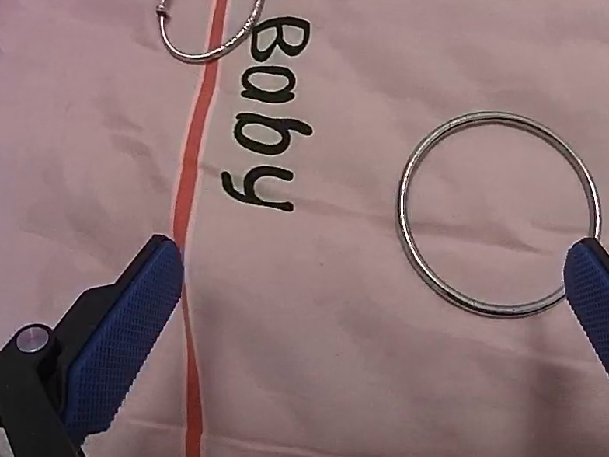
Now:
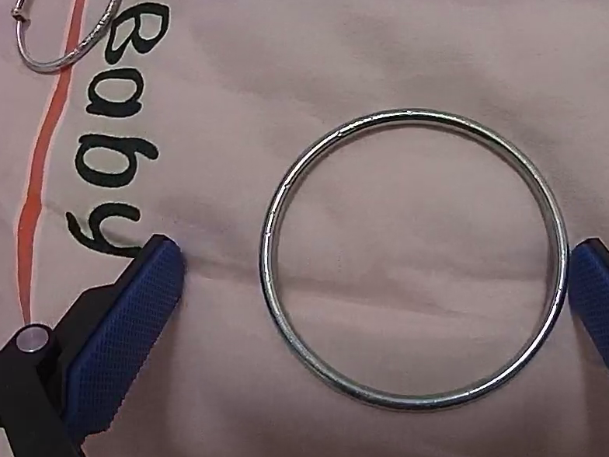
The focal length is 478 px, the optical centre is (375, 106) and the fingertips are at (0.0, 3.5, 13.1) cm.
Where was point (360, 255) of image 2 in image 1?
[466, 208]
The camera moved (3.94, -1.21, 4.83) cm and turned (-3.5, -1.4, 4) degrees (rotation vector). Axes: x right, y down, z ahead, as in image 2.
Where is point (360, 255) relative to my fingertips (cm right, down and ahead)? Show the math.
In image 1: (466, 208)
Lens distortion: small
Without the rotation = (466, 208) rotated by (3.5, 1.4, -4) degrees = (483, 171)
Disparity in x = 483 - 360 = 123 px
Pixels from centre = 483 - 375 = 108 px
Depth = (focal length * move right - pixels from centre * move ahead) / disparity = (478 * 3.94 - 108 * 4.83) / 123 = (1883.32 - 521.64) / 123 = 1361.68 / 123 = 11.1 cm
Right of the camera = (x - centre x) * depth / focal length = (360 - 375) * 11.1 / 478 = -0.3 cm
Down from the camera = (y - centre y) * depth / focal length = (255 - 106) * 11.1 / 478 = 3.5 cm
From the fingertips = (right, down, depth) - fingertips = (-0.3, 3.5, 11.1) - (0.0, 3.5, 13.1) = (-0.3, 0.0, -2.0) cm
Between the fingers? yes
